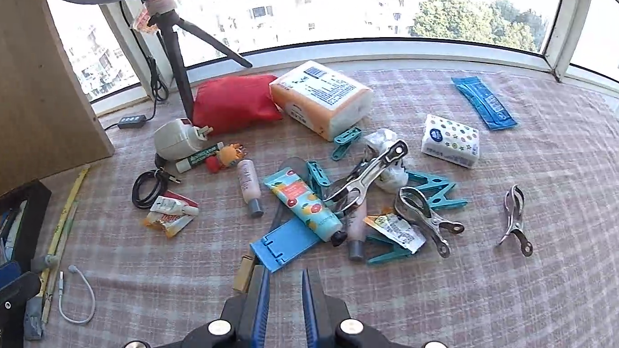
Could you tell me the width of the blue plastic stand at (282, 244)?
Approximately 0.037 m

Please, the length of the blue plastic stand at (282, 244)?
Approximately 0.059 m

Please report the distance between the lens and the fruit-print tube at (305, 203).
Approximately 0.284 m

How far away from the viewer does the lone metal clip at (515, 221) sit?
Approximately 0.240 m

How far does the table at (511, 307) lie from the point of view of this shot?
Approximately 0.206 m

